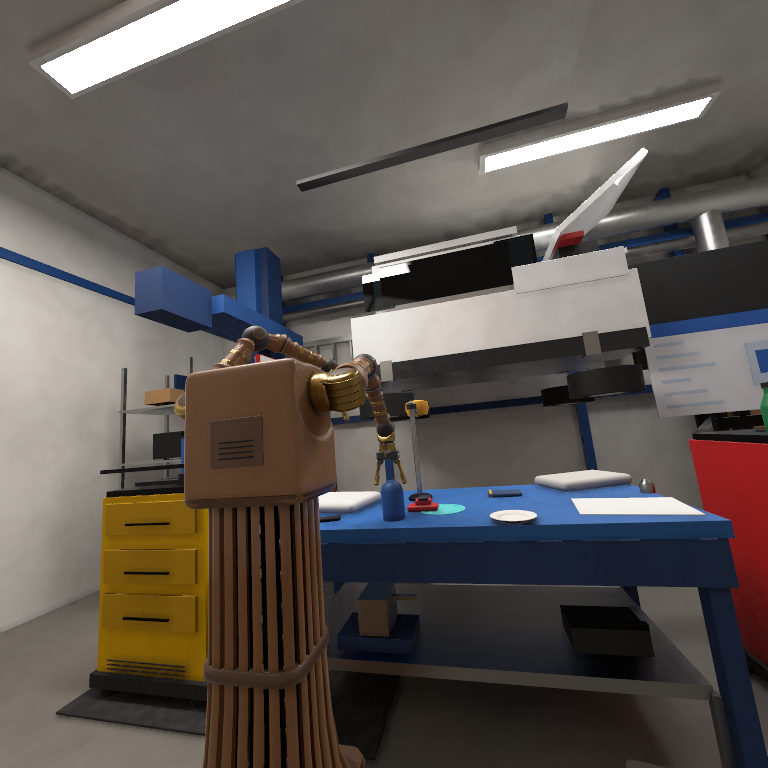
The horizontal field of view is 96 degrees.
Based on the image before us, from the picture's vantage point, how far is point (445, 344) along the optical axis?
108.07 inches

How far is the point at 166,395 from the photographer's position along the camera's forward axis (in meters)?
3.020

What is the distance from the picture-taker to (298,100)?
93.14 inches

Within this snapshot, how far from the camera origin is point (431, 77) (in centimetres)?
229.2

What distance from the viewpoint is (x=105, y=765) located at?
49.54 inches

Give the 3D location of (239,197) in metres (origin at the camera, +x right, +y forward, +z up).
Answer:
(-1.369, 3.230, 1.767)

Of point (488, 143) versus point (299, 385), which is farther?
point (488, 143)

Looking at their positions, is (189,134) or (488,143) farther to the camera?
(488,143)

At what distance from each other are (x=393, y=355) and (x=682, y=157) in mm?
3363

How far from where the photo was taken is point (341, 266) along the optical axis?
4601 mm

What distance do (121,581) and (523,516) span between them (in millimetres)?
1871

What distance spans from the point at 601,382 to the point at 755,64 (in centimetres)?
257.0

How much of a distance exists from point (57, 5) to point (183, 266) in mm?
2749

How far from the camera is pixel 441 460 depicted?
396.2 centimetres

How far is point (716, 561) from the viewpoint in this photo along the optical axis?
97.5cm

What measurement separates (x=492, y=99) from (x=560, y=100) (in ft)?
1.733

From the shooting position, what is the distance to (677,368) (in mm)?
2447

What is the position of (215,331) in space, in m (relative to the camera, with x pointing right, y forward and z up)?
(-1.352, 2.736, 0.421)

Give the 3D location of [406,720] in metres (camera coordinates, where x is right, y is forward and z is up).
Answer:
(0.088, 1.337, -1.320)

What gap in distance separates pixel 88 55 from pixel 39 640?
3549 millimetres

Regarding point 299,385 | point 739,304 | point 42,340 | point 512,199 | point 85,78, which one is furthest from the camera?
point 512,199

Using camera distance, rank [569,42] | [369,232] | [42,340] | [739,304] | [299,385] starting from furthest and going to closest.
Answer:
[369,232] > [42,340] > [739,304] > [569,42] > [299,385]

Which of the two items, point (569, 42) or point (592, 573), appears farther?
point (569, 42)
